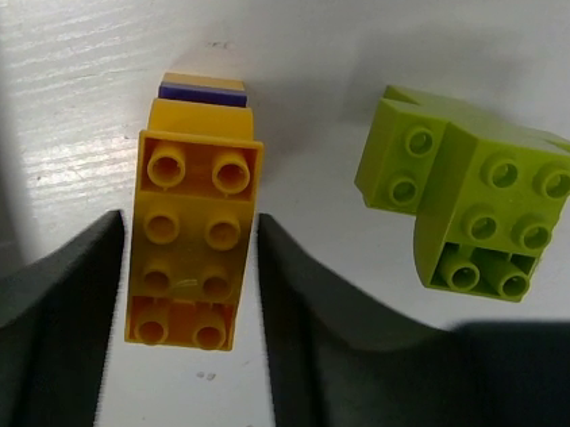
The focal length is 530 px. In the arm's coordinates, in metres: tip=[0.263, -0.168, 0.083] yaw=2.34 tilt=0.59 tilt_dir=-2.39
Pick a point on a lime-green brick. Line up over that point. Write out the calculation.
Lime-green brick: at (495, 179)
Spot straight below the gripper: (187, 221)
Error right in the image ≈ 0.085 m
Error up in the image ≈ 0.013 m
Image right, in the arm's axes = (cos(yaw), sin(yaw)) = (cos(2.34), sin(2.34)) = (-0.696, 0.718)
Image up, in the arm's axes = (-sin(yaw), cos(yaw)) = (-0.718, -0.696)
Move = error right × image right + error up × image up = 0.085 × (-0.696, 0.718) + 0.013 × (-0.718, -0.696) = (-0.068, 0.052) m
New position = tip + move = (0.263, -0.168) + (-0.068, 0.052) = (0.195, -0.116) m
Length of the move = √((-0.068)² + 0.052²) = 0.086 m
Lined up before the move (within 0.02 m)? 0.086 ≥ 0.02, so no
